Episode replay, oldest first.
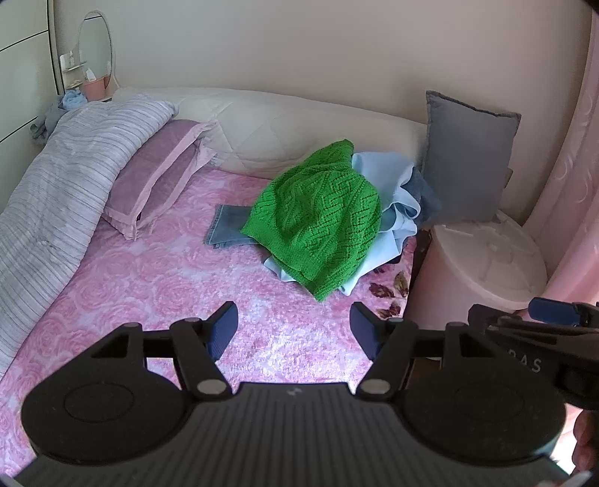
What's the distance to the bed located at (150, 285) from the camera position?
The bed located at (150, 285) sits about 66.2 centimetres away.
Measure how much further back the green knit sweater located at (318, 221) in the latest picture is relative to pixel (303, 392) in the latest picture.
54.1 centimetres behind.
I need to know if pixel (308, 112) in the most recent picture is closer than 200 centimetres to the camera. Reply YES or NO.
YES
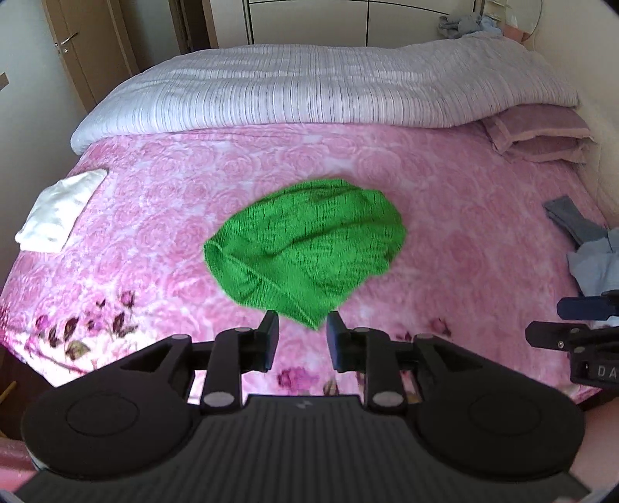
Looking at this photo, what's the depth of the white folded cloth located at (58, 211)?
Estimated at 61.2 centimetres.
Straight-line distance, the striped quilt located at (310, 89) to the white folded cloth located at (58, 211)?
Around 85.5 centimetres, point to point.
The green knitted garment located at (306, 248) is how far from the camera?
I'd say 52.1 centimetres.
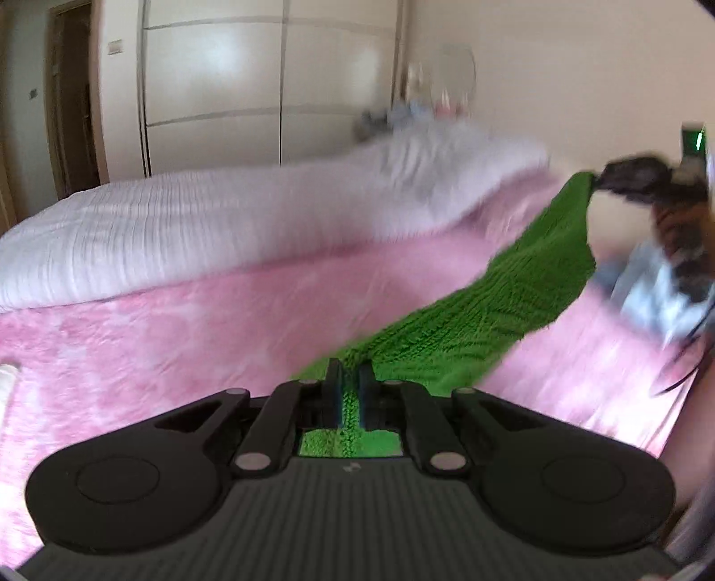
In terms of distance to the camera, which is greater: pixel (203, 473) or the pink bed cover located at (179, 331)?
The pink bed cover located at (179, 331) is more distant.
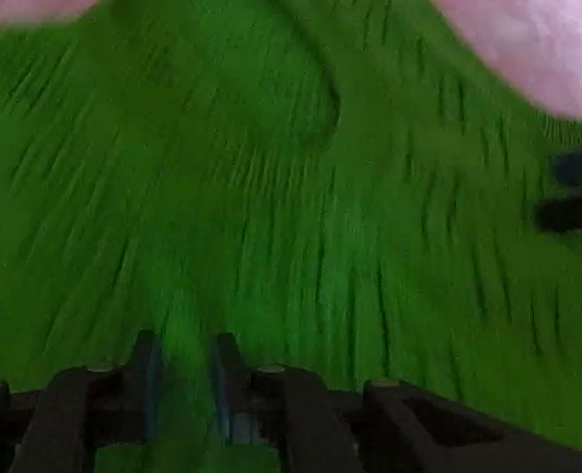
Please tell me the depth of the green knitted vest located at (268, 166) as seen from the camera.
The green knitted vest located at (268, 166) sits about 20.7 centimetres away.
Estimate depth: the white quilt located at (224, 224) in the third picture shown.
74.2 centimetres from the camera.
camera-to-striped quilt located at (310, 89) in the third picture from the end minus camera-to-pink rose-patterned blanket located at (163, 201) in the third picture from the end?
The gap is 10.8 centimetres.
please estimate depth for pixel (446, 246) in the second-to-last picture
I'd estimate 94.8 centimetres.
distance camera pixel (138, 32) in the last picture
Estimated at 23.9 centimetres.
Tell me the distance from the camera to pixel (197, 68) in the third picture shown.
Roughly 156.3 centimetres from the viewpoint.
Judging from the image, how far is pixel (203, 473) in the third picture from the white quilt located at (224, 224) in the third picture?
About 76.1 centimetres.
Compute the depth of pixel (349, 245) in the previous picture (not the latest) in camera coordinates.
Around 83.9 centimetres.
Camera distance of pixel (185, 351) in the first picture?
Approximately 7.9 centimetres.
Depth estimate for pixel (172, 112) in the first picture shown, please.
Estimated at 88.6 centimetres.
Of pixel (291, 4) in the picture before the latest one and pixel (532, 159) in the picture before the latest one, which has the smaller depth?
Pixel (532, 159) in the picture before the latest one is closer.
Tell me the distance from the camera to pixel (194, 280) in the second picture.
It's roughly 55.3 centimetres from the lens.
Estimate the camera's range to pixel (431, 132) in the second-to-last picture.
The camera is 137.6 centimetres from pixel (431, 132) in the second-to-last picture.
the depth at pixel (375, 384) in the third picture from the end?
About 6.9 centimetres from the camera.
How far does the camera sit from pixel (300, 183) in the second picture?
Pixel (300, 183) in the second picture sits about 68.6 centimetres away.
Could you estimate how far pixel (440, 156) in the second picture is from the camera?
I'd estimate 76.9 centimetres.
